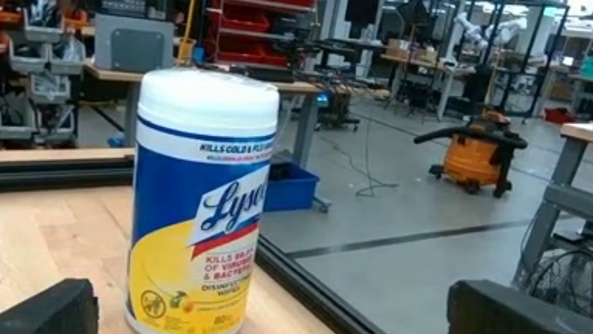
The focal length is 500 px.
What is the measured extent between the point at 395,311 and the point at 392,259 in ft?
1.696

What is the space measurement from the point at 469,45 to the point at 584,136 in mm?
3671

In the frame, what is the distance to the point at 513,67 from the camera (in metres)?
5.615

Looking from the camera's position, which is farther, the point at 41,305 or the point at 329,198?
the point at 329,198

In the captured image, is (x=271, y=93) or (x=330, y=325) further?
(x=330, y=325)

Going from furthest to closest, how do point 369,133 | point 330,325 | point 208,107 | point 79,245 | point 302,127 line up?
point 369,133
point 302,127
point 79,245
point 330,325
point 208,107

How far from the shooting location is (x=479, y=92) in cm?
564.4

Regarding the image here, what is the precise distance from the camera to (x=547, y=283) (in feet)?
8.031

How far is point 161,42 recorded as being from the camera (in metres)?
2.265

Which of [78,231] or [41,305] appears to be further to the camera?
[78,231]

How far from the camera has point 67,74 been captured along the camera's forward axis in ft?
6.729

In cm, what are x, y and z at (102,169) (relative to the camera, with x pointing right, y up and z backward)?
(-28.3, -0.3, -69.7)

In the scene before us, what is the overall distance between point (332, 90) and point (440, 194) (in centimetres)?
133.9

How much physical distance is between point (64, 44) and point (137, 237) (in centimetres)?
196.0

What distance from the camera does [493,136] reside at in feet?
12.637

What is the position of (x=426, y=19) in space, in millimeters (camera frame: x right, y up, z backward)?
(1326, 1533, -5570)

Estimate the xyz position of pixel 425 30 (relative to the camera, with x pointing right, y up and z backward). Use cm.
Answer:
(132.4, 143.5, -561.9)

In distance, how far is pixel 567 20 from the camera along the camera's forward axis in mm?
5667

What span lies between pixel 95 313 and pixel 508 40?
6.099m

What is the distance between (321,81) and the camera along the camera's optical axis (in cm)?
297.7

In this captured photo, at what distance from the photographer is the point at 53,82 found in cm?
203.3

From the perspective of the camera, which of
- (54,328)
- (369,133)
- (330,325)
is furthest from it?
(369,133)

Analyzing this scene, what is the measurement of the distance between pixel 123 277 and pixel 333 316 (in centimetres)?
20.7
